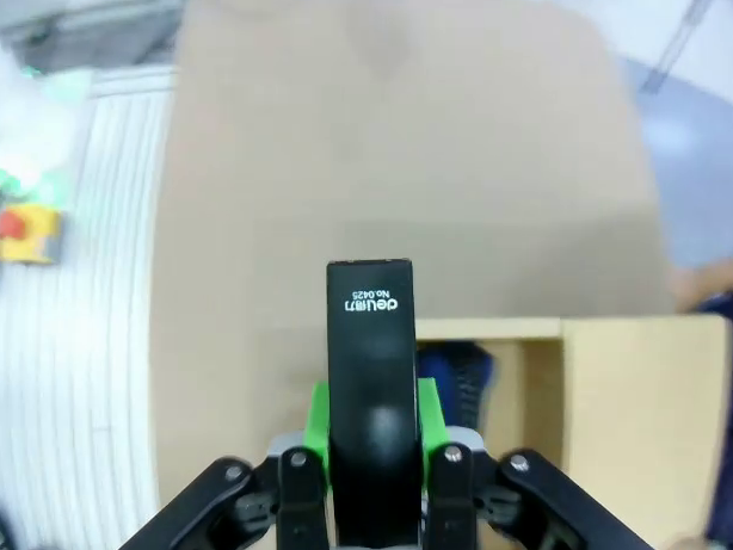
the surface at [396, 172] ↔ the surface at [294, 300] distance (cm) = 16
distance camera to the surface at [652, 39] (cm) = 179
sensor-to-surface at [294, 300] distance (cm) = 39
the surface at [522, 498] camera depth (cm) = 9
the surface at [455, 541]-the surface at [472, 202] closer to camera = surface at [455, 541]
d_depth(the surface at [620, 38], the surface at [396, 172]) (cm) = 138
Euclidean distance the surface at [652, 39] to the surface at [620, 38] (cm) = 23
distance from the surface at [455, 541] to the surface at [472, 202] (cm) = 39
